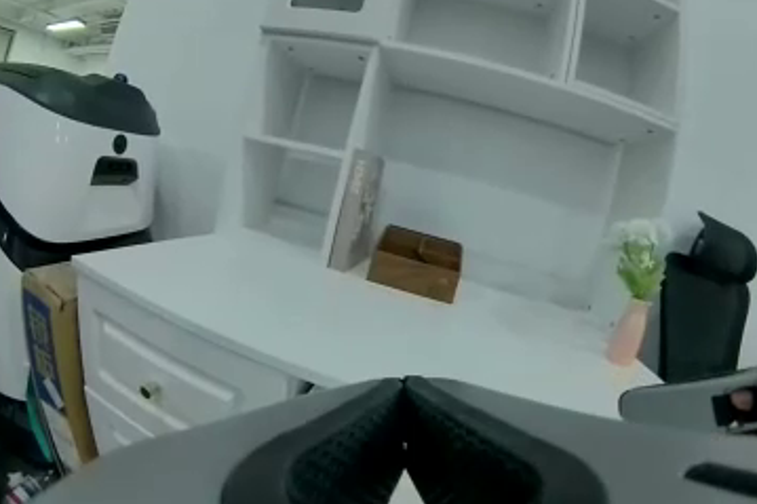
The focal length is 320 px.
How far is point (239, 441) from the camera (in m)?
0.07
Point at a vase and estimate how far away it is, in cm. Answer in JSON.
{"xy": [633, 317], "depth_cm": 51.4}
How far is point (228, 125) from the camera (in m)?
0.91
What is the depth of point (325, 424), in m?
0.07
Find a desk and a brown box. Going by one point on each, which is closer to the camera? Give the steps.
Desk: pixel (300, 313), depth ≈ 44.1 cm
Brown box: pixel (418, 262), depth ≈ 65.8 cm
Compare the depths: 44.1 < 65.8
Closer to the camera: desk
